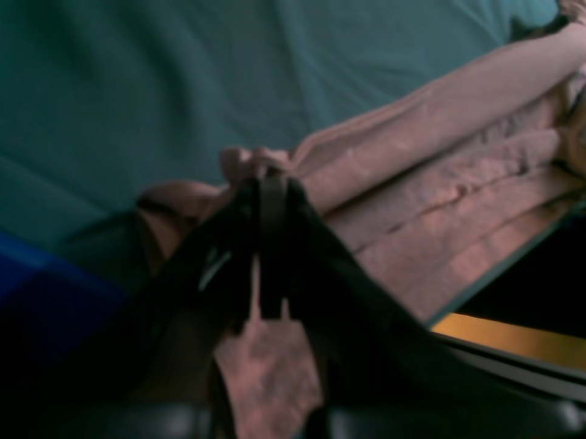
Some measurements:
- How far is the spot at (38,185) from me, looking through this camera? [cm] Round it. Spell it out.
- fifteen centimetres
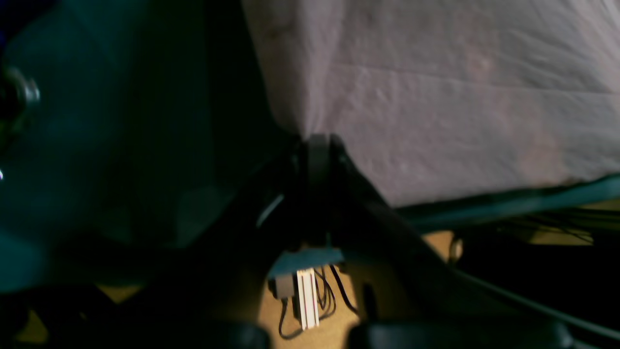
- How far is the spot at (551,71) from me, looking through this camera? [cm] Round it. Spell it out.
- twenty centimetres
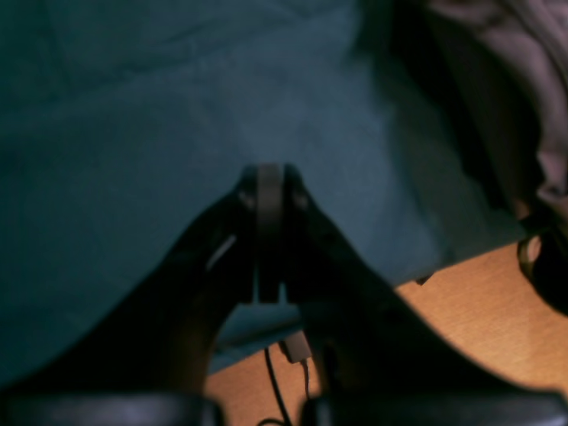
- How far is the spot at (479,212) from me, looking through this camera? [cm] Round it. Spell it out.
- twenty centimetres
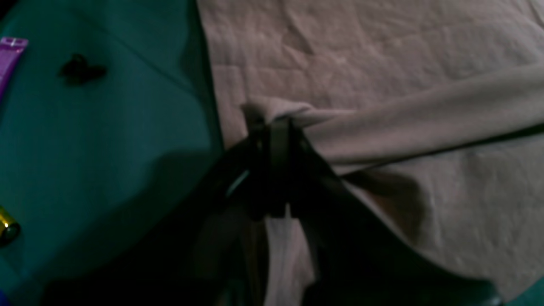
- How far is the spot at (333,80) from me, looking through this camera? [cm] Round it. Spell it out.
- fifteen centimetres
